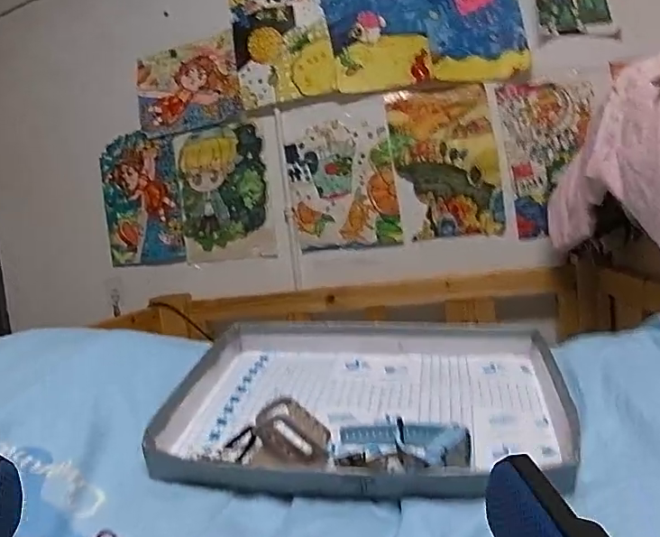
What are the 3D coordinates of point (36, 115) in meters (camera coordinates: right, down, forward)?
(-0.898, -0.493, 1.514)

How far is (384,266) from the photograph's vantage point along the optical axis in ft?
4.390

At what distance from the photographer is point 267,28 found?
134.5cm

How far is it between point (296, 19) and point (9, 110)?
3.213 ft

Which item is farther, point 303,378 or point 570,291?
point 570,291

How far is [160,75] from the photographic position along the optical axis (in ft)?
4.651

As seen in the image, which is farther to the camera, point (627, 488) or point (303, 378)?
point (303, 378)

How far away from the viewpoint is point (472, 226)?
1.288 metres

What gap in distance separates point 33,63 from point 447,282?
1.404 metres

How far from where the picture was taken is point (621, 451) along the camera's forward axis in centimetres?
35.3

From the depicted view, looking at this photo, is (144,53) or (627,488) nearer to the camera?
(627,488)

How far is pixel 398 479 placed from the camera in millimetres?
364

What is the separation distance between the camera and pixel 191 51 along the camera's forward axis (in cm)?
139.3

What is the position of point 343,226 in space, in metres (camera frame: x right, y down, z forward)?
(0.035, -0.103, 1.351)

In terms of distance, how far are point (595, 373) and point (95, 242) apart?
4.571 feet

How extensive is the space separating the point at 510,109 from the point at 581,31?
0.291 m

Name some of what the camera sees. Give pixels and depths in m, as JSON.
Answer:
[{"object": "lid", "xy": [362, 485], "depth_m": 0.372}]

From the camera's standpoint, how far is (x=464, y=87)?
1.262 m
